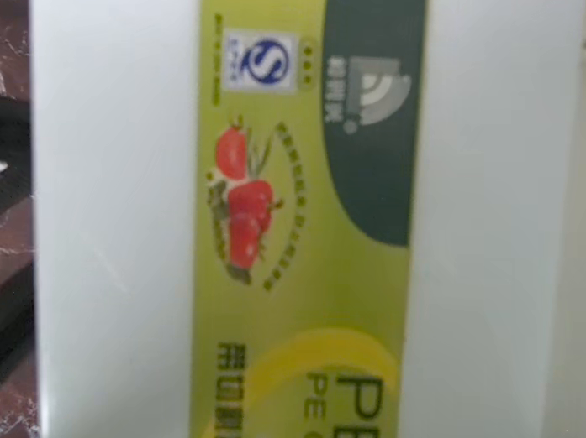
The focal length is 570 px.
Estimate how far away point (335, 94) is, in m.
0.069
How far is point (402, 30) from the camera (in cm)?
6.8
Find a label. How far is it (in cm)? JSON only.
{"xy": [309, 0], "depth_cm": 6.7}
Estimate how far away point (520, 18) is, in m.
0.069
